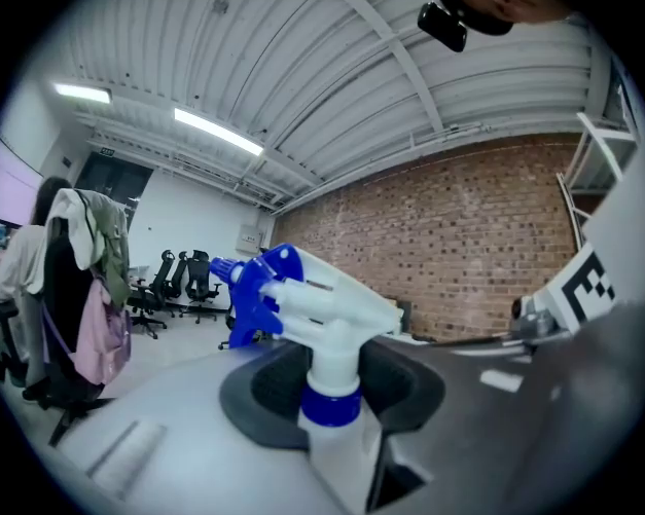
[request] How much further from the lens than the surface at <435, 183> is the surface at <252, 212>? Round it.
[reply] 2.0 m.
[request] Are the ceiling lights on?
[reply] Yes, the ceiling lights are on.
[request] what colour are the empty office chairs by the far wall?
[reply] Black
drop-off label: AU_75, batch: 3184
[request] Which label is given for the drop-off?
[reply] The drop-off label is AU_75.
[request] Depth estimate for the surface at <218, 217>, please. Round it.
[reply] 2.7 m.
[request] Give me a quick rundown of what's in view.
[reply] A fisheye view of a room with a blue and white spray bottle up close, a person seated at left near a chair draped with jackets, black office chairs, and a brick wall at the back.
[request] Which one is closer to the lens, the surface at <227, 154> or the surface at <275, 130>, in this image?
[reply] The surface at <275, 130>.
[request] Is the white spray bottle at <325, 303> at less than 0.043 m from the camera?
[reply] Nope.
